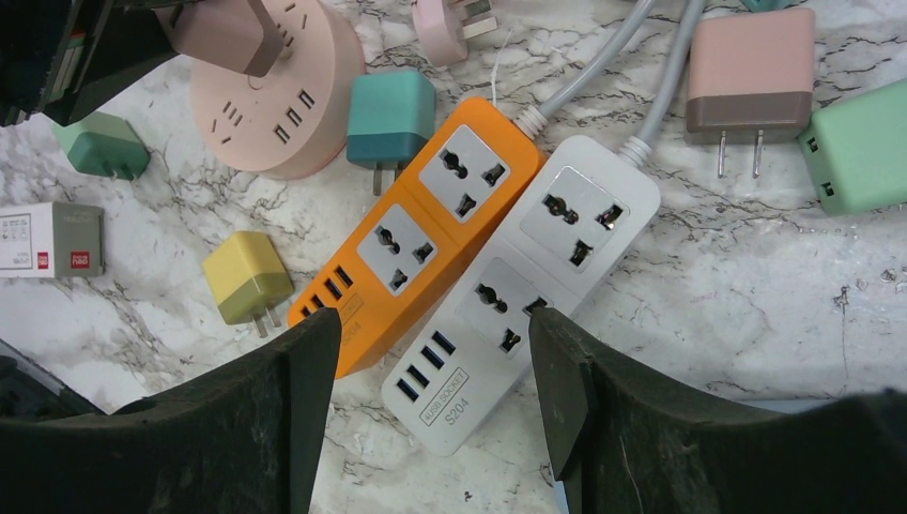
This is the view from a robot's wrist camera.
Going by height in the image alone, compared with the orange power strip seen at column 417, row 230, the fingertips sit lower.
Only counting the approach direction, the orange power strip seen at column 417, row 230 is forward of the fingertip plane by 7.1 centimetres.
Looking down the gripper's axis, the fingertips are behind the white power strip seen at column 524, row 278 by 4.1 centimetres.
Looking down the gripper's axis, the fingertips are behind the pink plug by 12.5 centimetres.
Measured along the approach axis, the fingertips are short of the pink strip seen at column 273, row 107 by 14.8 centimetres.
